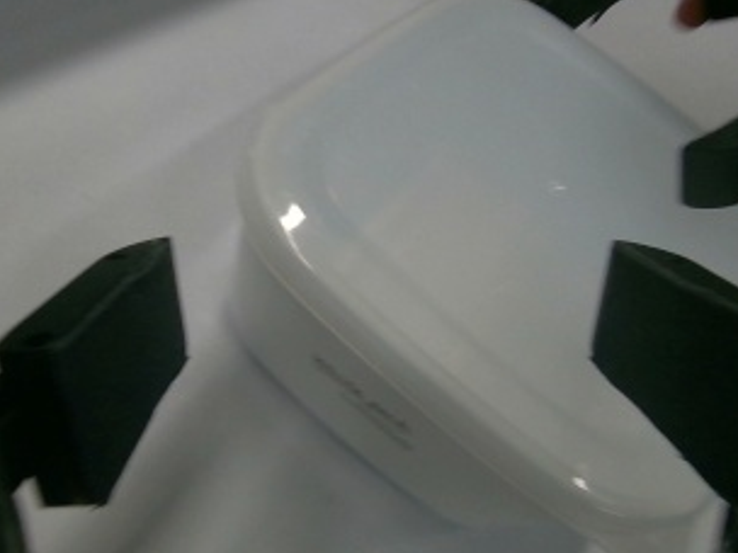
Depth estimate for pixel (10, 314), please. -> 13.0 cm
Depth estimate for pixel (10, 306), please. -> 13.1 cm
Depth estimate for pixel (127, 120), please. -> 17.0 cm
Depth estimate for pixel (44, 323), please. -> 7.3 cm
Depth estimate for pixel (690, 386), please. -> 8.1 cm
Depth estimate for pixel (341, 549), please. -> 13.2 cm
